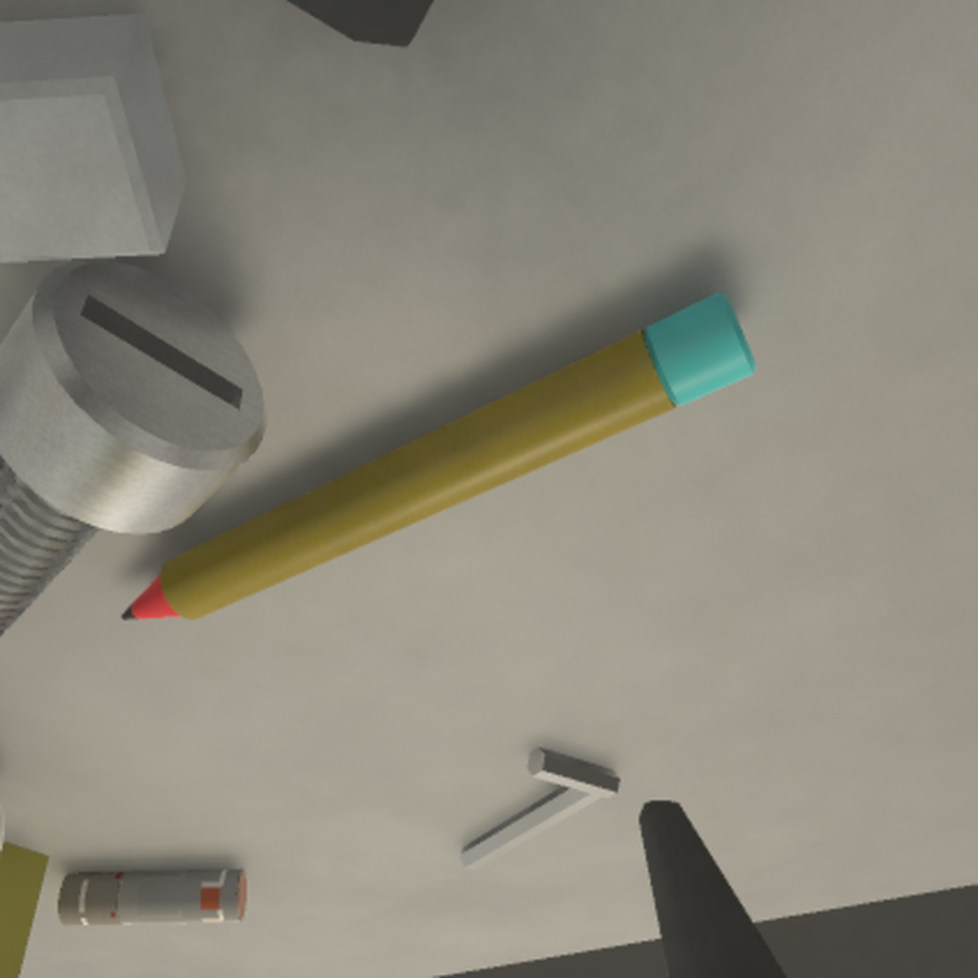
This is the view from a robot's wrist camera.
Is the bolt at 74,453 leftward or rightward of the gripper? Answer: left
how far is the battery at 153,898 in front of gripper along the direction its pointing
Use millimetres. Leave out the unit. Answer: 74
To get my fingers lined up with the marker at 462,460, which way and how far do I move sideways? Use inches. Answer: 1.0 to the right
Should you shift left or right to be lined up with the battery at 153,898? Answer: left
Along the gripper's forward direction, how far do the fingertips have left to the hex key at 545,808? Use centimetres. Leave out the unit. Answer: 7.5
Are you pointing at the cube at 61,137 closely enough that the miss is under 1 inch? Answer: No
